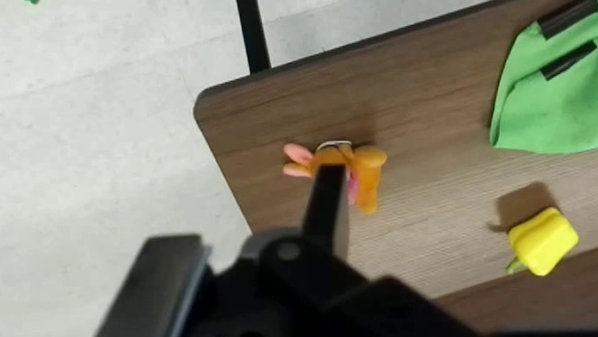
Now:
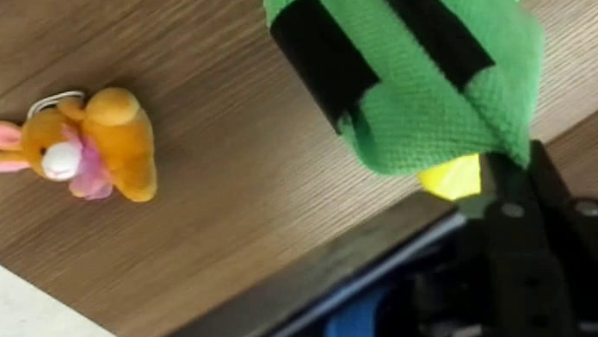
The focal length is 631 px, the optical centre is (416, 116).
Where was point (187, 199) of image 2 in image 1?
[370, 220]
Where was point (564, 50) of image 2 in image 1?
out of view
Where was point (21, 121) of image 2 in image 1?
[313, 150]
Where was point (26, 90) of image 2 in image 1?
[322, 133]
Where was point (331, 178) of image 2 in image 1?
[455, 232]
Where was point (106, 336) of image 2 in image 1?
hidden
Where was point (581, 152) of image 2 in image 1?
out of view
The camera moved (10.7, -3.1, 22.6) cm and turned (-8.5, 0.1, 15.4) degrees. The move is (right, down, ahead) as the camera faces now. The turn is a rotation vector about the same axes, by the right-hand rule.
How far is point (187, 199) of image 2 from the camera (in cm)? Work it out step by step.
Match in image 1: (370, 220)
Lens distortion: small
Without the rotation = (370, 220) rotated by (8.5, -0.1, -15.4) degrees = (386, 135)
Parallax in x = 386 − 187 = 199 px
Pixels from centre = 386 − 416 = -30 px
Depth = (focal length × move right − pixels from centre × move ahead) ÷ parallax = (631 × 10.7 − (-30) × 22.6) ÷ 199 = (6751.7 − (-678)) ÷ 199 = 7429.7 ÷ 199 = 37.3 cm
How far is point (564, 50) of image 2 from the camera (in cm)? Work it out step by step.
Match in image 1: out of view, so can't triangulate
Depth ≈ 38.6 cm
